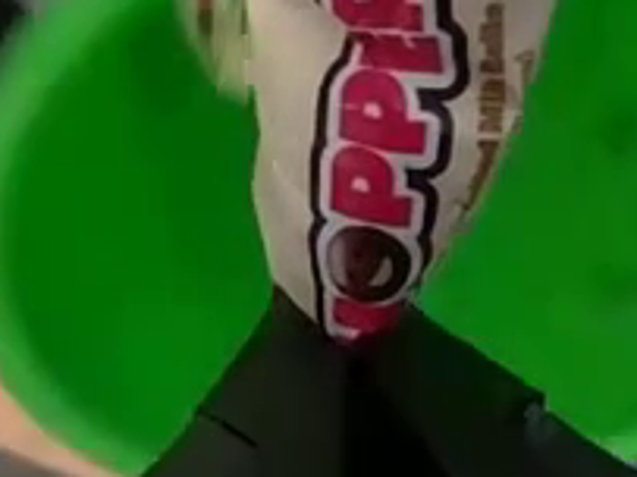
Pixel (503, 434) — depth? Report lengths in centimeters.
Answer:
around 7.2 centimeters
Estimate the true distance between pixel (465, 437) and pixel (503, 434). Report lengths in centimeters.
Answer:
around 0.3 centimeters
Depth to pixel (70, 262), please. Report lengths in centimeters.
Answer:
around 20.5 centimeters
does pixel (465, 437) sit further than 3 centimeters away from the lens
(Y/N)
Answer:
Y
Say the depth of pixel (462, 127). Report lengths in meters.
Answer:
around 0.085 meters
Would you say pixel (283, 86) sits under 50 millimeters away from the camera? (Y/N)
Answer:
N
